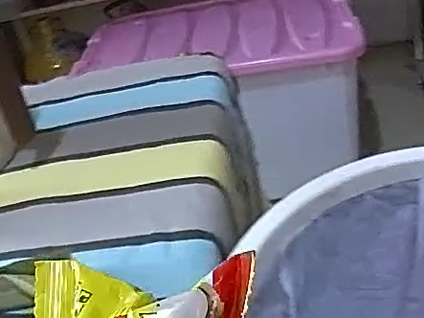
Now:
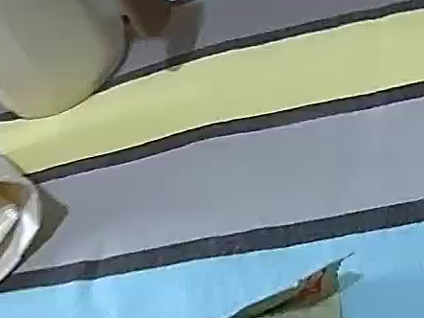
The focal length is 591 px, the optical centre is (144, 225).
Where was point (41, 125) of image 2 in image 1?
out of view
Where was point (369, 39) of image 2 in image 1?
[142, 158]
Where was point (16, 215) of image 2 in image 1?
out of view
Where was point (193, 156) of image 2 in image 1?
[28, 213]
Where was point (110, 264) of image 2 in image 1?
out of view
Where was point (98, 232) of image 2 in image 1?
out of view
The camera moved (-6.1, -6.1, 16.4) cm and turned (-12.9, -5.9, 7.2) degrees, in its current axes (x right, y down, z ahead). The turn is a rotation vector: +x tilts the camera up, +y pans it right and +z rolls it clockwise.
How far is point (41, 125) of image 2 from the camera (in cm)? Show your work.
Same point in image 1: out of view, so can't triangulate
Estimated depth ≈ 27.2 cm
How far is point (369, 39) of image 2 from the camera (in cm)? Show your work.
Same point in image 1: (142, 158)
Lens distortion: too large to triangulate
Estimated depth ≈ 21.1 cm
